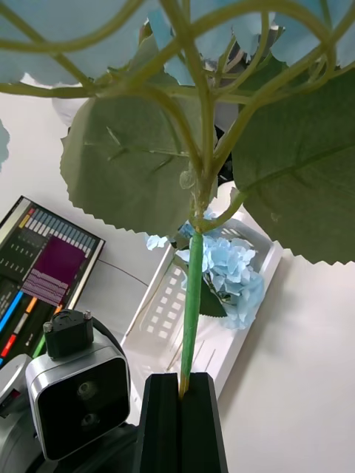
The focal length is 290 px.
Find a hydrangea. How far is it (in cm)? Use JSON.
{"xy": [229, 270], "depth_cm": 44.2}
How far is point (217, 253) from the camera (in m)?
0.46
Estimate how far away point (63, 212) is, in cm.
190.9
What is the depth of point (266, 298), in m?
0.51
